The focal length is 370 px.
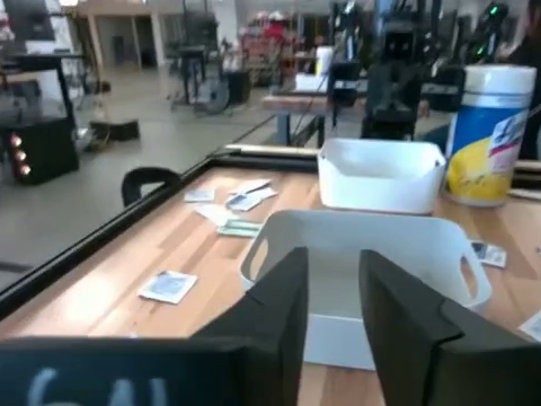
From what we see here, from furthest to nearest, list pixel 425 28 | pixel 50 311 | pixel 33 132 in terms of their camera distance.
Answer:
pixel 33 132 → pixel 425 28 → pixel 50 311

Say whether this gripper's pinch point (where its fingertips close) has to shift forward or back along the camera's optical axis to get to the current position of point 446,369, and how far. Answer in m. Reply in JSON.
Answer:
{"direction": "back", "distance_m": 0.053}

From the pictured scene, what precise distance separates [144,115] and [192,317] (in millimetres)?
5418

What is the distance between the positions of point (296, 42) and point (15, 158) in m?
3.452

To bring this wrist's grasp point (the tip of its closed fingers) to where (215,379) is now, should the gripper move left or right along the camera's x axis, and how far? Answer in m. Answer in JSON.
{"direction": "left", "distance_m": 0.026}

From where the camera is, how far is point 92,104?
4886 mm

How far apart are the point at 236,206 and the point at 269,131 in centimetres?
405.5

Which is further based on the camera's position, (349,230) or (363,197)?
(363,197)

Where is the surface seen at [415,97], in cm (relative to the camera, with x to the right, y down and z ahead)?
(20.2, -14.7, 49.2)

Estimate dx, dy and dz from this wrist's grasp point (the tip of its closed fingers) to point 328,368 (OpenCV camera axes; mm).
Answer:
(28, 118, 191)

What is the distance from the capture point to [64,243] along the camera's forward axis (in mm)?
2386

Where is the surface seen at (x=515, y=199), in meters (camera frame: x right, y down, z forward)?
(0.424, -0.007, 0.590)

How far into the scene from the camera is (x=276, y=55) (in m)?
5.038

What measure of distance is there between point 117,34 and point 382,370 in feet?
20.629

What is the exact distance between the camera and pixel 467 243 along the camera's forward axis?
1.022 ft

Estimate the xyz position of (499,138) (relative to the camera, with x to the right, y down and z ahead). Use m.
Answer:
(0.350, -0.099, 0.523)

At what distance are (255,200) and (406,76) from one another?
0.307m

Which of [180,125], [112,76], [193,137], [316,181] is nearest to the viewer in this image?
[316,181]

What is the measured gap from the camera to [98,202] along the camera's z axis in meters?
2.941

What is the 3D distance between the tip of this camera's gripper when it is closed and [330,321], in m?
0.187

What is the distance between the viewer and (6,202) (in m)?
3.018

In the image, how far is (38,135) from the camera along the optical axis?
329.8 centimetres

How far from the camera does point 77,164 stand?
3649 millimetres

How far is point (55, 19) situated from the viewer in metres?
4.126

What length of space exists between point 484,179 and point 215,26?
212.75 inches

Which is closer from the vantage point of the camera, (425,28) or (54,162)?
(425,28)

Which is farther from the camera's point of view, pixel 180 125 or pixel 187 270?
pixel 180 125
